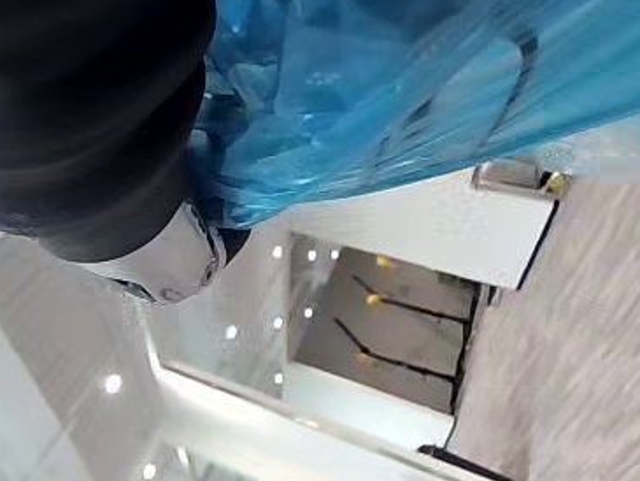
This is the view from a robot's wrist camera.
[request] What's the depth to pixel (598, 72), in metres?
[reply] 0.087 m
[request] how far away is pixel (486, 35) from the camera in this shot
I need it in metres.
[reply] 0.084 m
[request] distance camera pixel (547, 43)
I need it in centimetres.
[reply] 8.6 cm
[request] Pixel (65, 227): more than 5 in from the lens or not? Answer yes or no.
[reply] no
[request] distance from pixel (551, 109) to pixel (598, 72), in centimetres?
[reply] 0.8 cm
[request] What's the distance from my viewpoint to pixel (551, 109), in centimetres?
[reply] 9.2 cm
